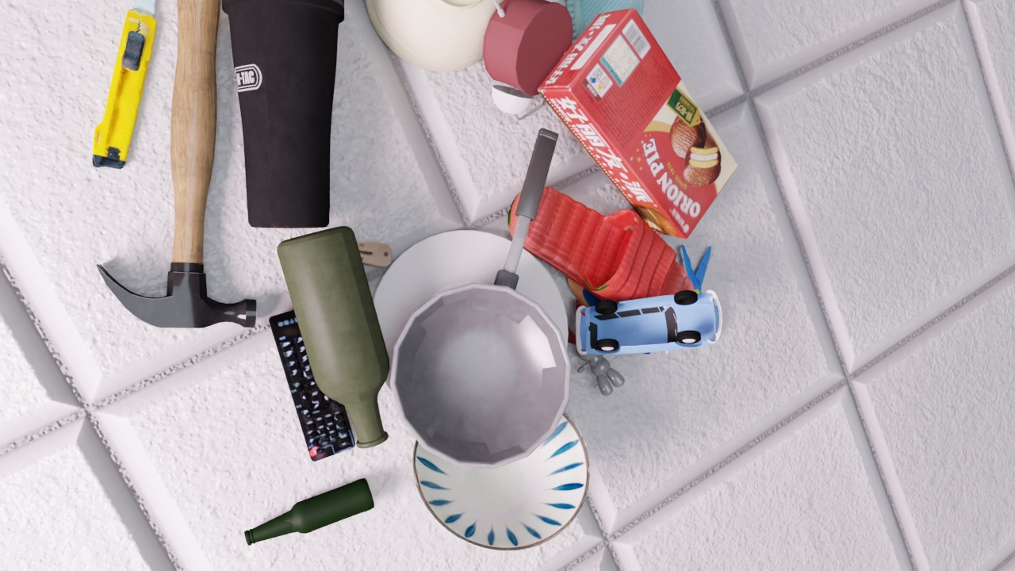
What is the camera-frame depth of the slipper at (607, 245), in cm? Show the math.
Edges: (525, 240), (692, 286)
True size across the line of sight: about 19.0 cm
Size in the image = sqrt((692 - 525)^2 + (286 - 240)^2) = 173 px
Focal length: about 730 px
Distance = focal length * true size / size in the image = 730 * 19.0 / 173 = 80.2 cm
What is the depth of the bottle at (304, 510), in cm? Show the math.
Edges: (245, 539), (370, 492)
True size across the line of sight: about 13.1 cm
Size in the image = sqrt((370 - 245)^2 + (539 - 492)^2) = 134 px
Distance = focal length * true size / size in the image = 730 * 13.1 / 134 = 71.4 cm
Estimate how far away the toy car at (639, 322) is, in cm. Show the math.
Edges: (575, 333), (722, 316)
True size across the line of sight: about 15.5 cm
Size in the image = sqrt((722 - 575)^2 + (333 - 316)^2) = 148 px
Distance = focal length * true size / size in the image = 730 * 15.5 / 148 = 76.5 cm
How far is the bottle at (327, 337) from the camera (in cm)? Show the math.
Edges: (314, 231), (374, 446)
True size across the line of sight: about 20.9 cm
Size in the image = sqrt((374 - 314)^2 + (446 - 231)^2) = 223 px
Distance = focal length * true size / size in the image = 730 * 20.9 / 223 = 68.4 cm
